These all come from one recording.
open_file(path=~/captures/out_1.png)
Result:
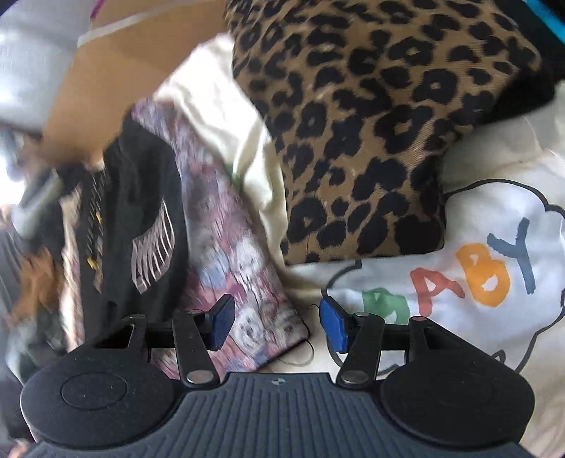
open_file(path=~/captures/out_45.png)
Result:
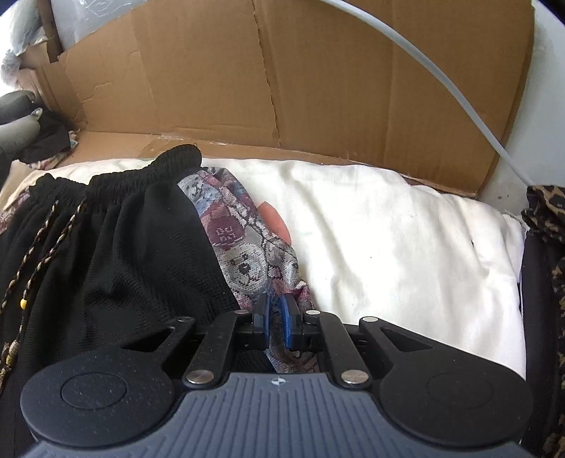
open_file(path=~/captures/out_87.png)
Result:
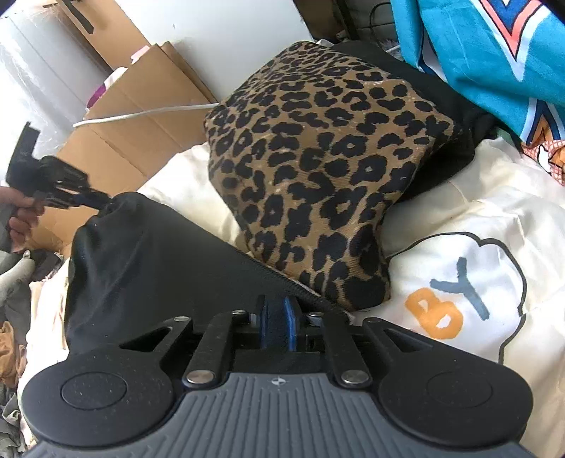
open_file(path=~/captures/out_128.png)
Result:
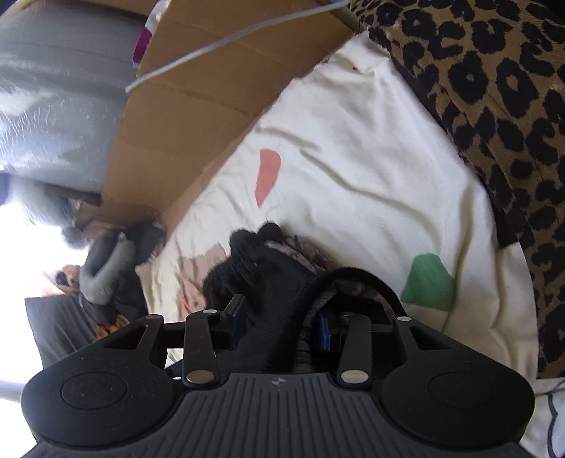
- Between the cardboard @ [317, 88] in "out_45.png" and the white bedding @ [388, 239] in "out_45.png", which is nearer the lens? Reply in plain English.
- Going with the white bedding.
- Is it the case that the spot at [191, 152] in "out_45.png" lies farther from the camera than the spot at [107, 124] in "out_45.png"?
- No
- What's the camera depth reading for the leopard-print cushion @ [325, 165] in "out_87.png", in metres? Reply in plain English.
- Roughly 0.187 meters.
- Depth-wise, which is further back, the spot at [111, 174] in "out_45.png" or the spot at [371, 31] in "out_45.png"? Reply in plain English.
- The spot at [111, 174] in "out_45.png", by depth.
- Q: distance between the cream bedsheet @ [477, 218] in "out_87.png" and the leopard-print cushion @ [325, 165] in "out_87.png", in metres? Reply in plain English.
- It comes to 0.123 meters.
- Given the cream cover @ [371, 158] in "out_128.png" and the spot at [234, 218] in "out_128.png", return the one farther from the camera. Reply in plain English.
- It's the spot at [234, 218] in "out_128.png".
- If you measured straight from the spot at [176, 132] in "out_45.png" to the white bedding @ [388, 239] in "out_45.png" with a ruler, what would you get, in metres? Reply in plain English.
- About 0.337 meters apart.
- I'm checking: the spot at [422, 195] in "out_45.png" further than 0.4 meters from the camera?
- No
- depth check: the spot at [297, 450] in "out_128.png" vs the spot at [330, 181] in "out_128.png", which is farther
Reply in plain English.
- The spot at [330, 181] in "out_128.png" lies farther out.
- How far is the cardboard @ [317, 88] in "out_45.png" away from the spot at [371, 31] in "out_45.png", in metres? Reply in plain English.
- Close to 0.082 meters.
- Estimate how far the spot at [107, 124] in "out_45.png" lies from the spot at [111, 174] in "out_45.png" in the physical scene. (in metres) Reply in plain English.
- My estimate is 0.326 meters.
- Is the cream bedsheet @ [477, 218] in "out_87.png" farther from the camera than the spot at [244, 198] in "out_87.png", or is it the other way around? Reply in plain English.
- Farther: the spot at [244, 198] in "out_87.png"
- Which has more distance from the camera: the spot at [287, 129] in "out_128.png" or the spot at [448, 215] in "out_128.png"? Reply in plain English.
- The spot at [287, 129] in "out_128.png".
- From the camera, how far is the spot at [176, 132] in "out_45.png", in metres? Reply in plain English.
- Looks like 0.354 meters.
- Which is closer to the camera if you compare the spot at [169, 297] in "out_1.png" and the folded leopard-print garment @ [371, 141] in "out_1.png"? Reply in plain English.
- The folded leopard-print garment @ [371, 141] in "out_1.png", by the look of it.
